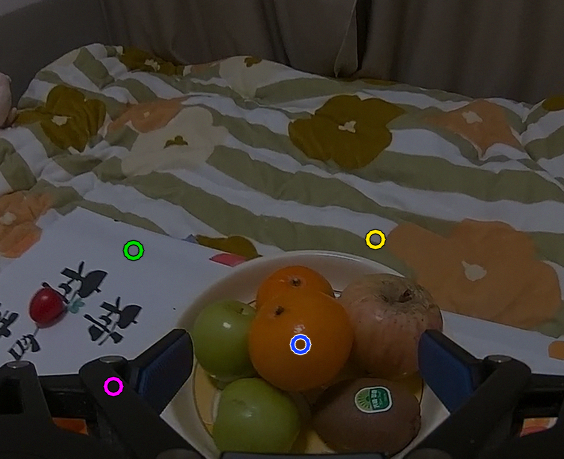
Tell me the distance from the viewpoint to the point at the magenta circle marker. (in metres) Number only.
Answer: 0.080
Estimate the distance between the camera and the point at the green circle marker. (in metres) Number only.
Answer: 0.422
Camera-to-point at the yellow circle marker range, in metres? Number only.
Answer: 0.664
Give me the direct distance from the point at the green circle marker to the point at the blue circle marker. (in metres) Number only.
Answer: 0.260
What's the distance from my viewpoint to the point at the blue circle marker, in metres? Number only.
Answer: 0.222
